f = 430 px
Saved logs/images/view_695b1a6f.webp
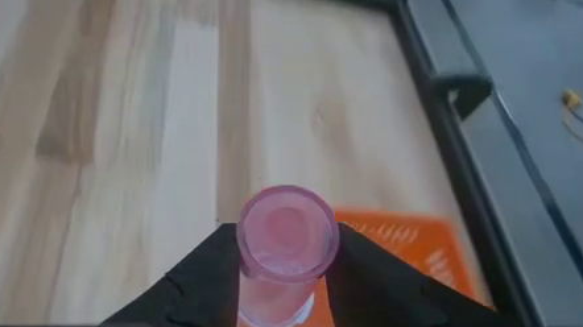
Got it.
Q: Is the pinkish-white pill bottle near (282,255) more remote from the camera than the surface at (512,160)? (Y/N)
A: N
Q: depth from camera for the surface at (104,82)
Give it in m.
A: That's 0.34 m.
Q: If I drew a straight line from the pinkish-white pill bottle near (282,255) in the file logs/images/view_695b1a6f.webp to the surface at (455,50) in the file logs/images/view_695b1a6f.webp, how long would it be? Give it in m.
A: I get 2.56 m.
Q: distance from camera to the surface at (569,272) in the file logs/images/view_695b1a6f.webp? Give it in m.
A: About 1.73 m from the camera.
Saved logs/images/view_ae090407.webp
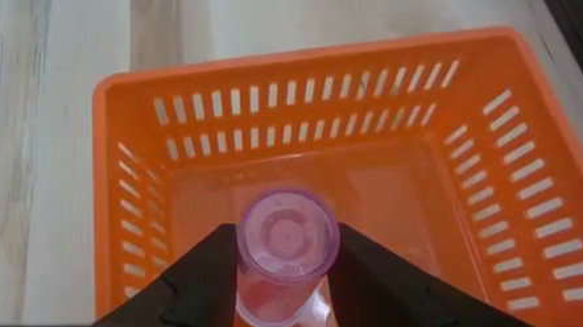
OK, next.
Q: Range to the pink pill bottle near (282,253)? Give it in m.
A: I'd say 0.09 m.
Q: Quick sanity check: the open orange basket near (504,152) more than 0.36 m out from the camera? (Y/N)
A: N
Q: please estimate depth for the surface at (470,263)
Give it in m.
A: Its depth is about 0.18 m.
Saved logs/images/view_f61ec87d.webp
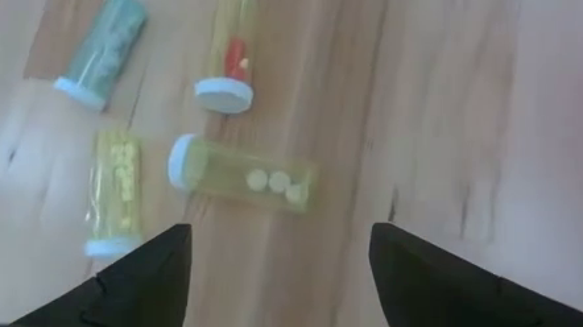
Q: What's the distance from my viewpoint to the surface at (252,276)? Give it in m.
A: The surface at (252,276) sits about 0.19 m away.
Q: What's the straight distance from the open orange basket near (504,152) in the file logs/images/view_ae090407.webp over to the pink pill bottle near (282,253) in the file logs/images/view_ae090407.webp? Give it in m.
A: The distance is about 0.11 m.
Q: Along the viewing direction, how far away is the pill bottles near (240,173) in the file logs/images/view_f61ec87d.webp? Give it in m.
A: I'd say 0.20 m.
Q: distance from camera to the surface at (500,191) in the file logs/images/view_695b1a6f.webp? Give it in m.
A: The surface at (500,191) in the file logs/images/view_695b1a6f.webp sits about 1.87 m away.
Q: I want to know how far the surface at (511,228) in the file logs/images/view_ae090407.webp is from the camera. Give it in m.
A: Looks like 0.17 m.
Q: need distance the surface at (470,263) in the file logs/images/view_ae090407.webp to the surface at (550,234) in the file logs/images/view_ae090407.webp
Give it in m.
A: It's about 0.04 m.
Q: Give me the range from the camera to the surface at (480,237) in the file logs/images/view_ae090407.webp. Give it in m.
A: The camera is 0.18 m from the surface at (480,237) in the file logs/images/view_ae090407.webp.
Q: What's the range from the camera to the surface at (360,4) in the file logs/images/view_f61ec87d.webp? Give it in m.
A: Around 0.21 m.
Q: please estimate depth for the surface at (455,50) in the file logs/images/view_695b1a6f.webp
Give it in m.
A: Somewhere near 2.42 m.
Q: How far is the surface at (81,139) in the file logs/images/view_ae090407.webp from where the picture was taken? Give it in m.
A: Maybe 0.19 m.
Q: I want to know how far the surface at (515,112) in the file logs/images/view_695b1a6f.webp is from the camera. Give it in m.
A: Roughly 2.26 m.
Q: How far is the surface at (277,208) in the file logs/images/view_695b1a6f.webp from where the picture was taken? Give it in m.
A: The depth is 0.10 m.
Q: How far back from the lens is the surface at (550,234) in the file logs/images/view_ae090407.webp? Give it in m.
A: The depth is 0.16 m.
